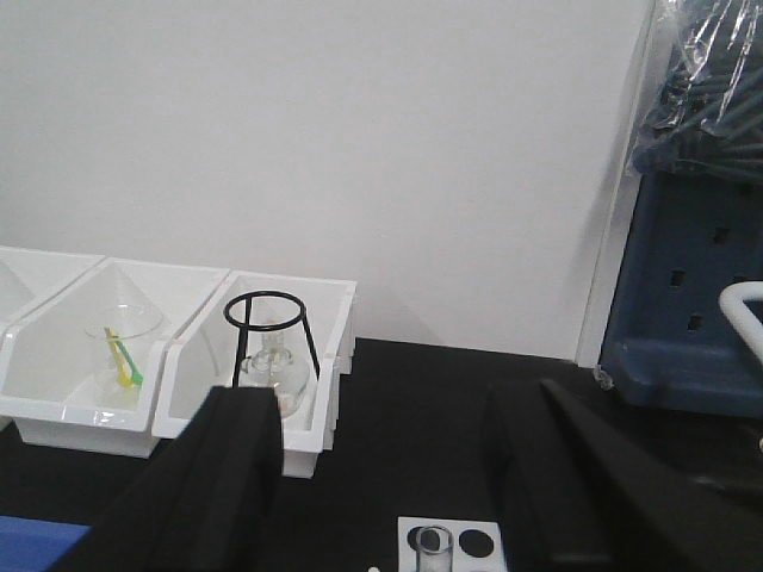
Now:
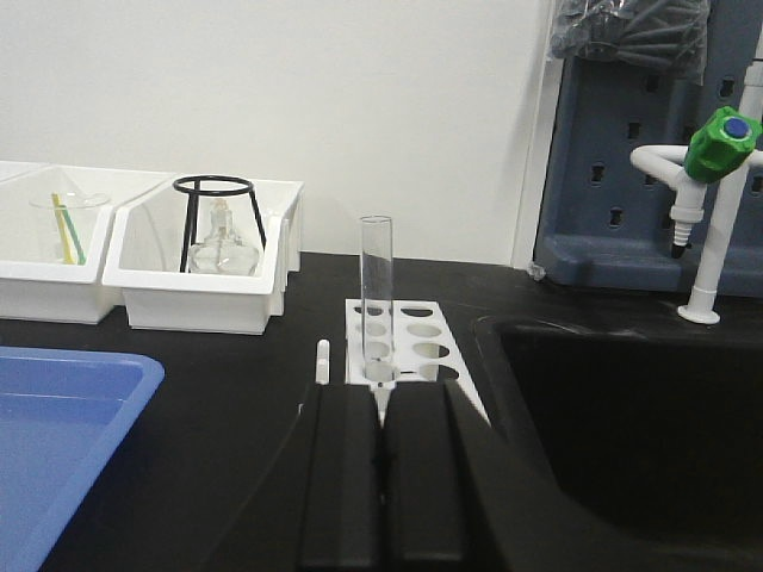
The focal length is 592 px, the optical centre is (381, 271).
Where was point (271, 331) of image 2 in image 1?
[320, 473]
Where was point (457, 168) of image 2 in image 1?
[520, 262]
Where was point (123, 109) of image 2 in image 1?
[177, 196]
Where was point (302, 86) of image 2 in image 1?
[358, 178]
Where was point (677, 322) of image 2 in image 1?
[760, 463]
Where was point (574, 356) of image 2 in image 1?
hidden
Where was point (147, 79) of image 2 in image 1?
[201, 168]
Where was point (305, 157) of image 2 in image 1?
[360, 247]
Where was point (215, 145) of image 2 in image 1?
[268, 233]
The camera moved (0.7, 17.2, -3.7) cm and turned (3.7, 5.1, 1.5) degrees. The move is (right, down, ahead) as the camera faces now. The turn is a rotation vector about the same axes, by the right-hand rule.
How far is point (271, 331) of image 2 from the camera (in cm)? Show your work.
In image 1: (320, 473)
Lens distortion: small
Without the rotation = (320, 473) rotated by (-3.7, -5.1, -1.5) degrees = (270, 522)
Disparity in y = 522 - 331 = 191 px
Pixels from centre = 522 - 271 = 251 px
Depth = (focal length * move down - pixels from centre * move ahead) / disparity = (592 * 17.2 - 251 * (-3.7)) / 191 = (10182.4 - (-928.7)) / 191 = 11111.1 / 191 = 58.2 cm
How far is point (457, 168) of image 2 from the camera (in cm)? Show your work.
In image 1: (520, 262)
Lens distortion: small
Without the rotation = (520, 262) rotated by (-3.7, -5.1, -1.5) degrees = (466, 297)
Disparity in y = 297 - 168 = 129 px
Pixels from centre = 297 - 271 = 26 px
Depth = (focal length * move down - pixels from centre * move ahead) / disparity = (592 * 17.2 - 26 * (-3.7)) / 129 = (10182.4 - (-96.2)) / 129 = 10278.6 / 129 = 79.7 cm
